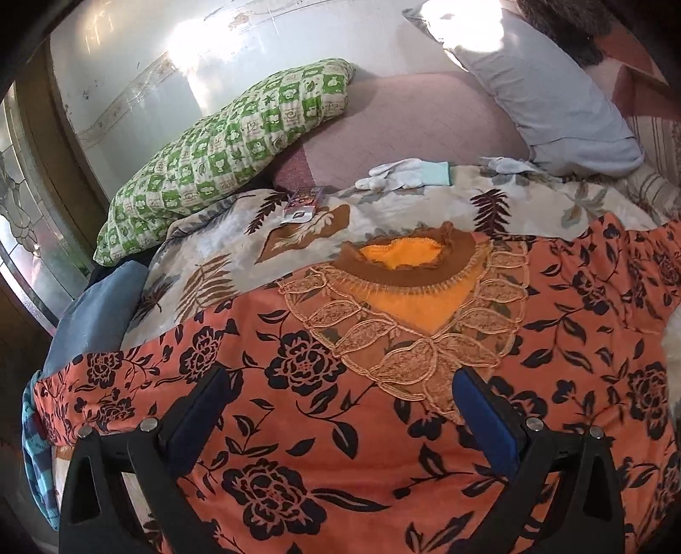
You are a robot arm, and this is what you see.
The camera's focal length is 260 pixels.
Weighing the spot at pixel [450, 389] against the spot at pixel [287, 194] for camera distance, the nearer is the spot at pixel [450, 389].
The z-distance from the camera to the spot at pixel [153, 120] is 60.2 centimeters.
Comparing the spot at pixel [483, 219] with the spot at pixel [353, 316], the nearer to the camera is the spot at pixel [353, 316].
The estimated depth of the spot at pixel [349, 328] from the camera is 23.4 centimeters.
